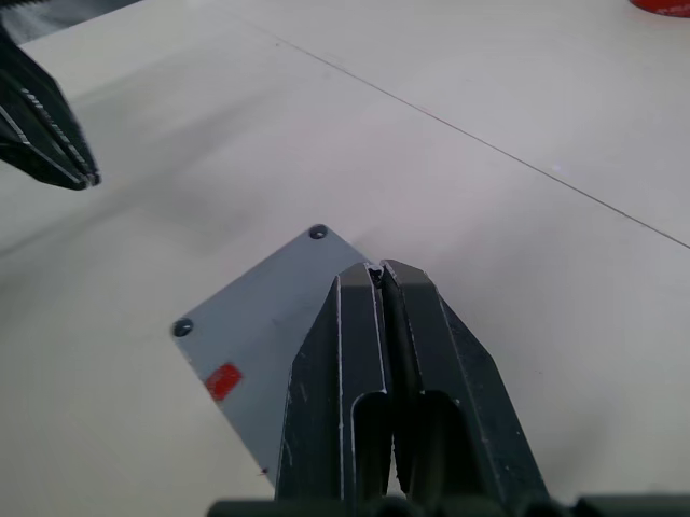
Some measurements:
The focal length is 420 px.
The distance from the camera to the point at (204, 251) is 24.2 cm.
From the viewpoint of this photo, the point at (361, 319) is 7.0 cm away.
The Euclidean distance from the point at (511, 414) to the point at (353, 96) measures 31.4 cm.
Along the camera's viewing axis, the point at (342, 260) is 15.3 cm out.
